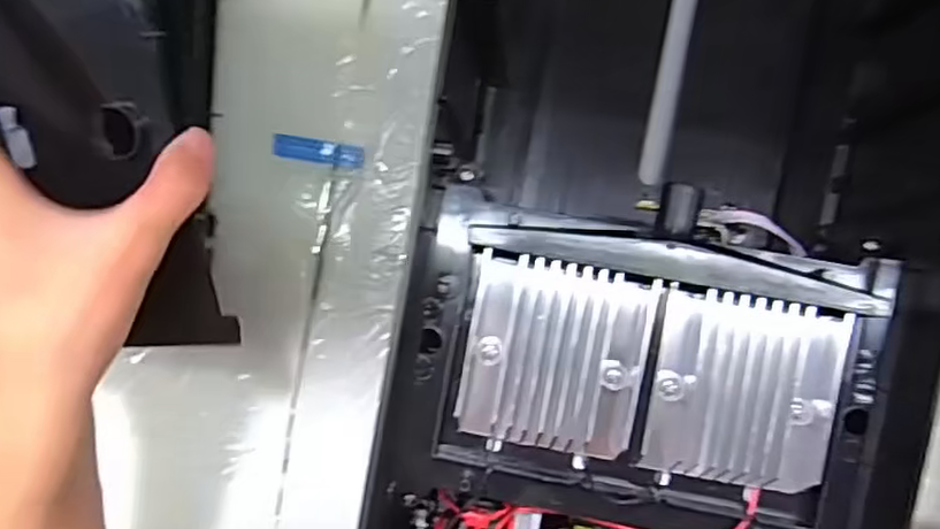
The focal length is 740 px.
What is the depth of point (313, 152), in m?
0.398
